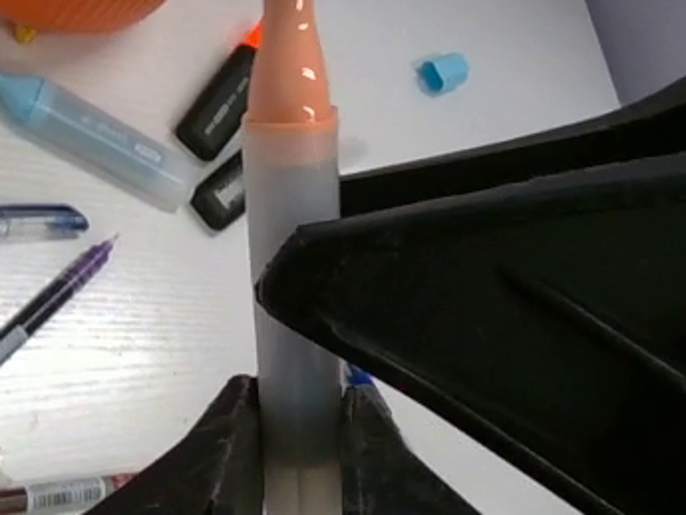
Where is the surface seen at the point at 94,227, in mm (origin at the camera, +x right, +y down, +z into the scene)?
(-106, -12, 331)

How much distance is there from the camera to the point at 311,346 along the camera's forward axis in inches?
4.80

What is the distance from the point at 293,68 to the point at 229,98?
0.972 feet

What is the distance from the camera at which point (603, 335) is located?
0.360ft

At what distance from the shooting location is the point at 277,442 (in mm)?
118

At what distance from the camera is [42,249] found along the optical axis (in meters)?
0.311

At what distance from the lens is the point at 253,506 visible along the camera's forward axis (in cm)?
8.9

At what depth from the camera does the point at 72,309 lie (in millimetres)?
310

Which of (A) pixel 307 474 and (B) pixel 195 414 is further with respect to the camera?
(B) pixel 195 414

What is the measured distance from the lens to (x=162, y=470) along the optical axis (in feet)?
0.317

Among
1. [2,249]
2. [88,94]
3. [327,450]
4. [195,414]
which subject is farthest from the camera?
[88,94]

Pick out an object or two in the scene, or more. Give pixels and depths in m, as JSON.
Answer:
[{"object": "light-blue marker", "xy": [82, 130], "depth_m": 0.333}, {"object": "purple pen", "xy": [0, 344], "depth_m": 0.277}, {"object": "peach marker", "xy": [289, 221], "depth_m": 0.115}]

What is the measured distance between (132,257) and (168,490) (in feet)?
0.856

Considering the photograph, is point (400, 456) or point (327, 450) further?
point (327, 450)

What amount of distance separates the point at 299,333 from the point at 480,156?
0.047 m

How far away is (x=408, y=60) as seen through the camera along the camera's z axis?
1.804ft

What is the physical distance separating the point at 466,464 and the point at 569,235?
35.1 cm

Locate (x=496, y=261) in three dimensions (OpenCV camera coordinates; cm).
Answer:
(2.2, 0.1, 11.0)
